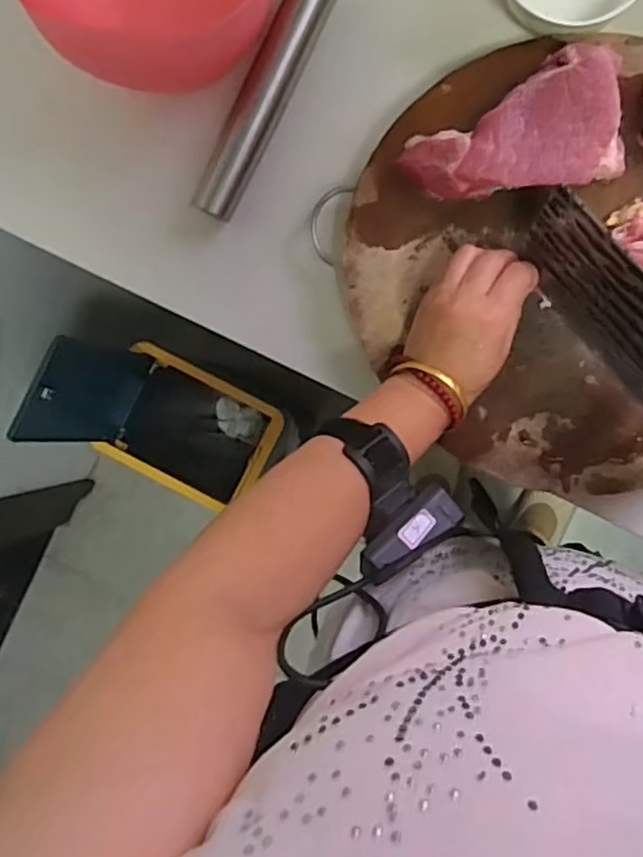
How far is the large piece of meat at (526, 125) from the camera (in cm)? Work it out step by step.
Edge pixels: (401, 153), (620, 126)
Physical span ≈ 15.5 cm
Span in pixels = sqrt((620 - 401)^2 + (153 - 126)^2) = 221 px
Focal length ≈ 670 px
Distance from the camera = focal length * physical span / span in pixels = 670 * 15.5 / 221 = 47.0 cm
